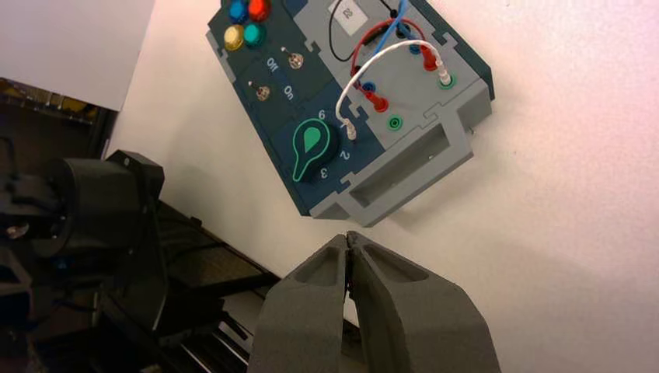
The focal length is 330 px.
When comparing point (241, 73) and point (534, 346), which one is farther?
point (241, 73)

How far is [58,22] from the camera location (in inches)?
22.58

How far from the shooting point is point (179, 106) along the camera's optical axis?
1.942 feet

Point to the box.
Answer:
[346,105]

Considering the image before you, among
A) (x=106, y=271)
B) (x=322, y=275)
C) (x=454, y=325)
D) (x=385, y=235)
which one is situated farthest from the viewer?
(x=106, y=271)

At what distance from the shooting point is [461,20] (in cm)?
36.7

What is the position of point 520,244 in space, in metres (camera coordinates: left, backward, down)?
(-0.186, -0.317, 0.058)

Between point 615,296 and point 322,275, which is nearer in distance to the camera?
point 322,275

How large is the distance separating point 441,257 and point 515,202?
9.2 cm

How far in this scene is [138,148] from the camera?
2.107 ft

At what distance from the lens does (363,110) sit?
324 millimetres

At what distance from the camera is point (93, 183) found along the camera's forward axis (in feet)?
1.31

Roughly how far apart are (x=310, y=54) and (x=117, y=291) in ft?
1.32

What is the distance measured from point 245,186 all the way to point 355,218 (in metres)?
0.24

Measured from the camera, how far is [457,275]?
34.1cm

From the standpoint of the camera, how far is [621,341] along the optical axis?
0.902 ft

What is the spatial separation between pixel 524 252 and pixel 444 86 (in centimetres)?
17.6

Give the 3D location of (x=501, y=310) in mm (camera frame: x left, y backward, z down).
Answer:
(-169, -319, 122)
